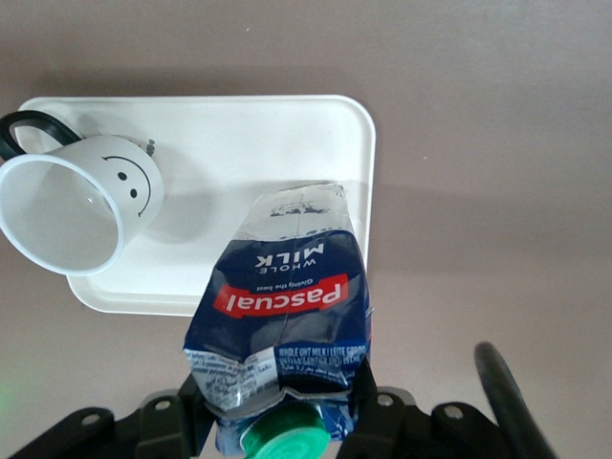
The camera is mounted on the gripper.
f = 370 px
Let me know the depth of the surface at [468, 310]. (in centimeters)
37.8 cm
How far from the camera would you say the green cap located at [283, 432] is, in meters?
0.119 m
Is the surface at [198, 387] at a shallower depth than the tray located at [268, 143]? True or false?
True
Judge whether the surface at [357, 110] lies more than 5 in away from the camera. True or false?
True
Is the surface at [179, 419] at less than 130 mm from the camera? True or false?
True
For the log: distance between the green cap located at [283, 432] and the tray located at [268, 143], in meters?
0.238 m
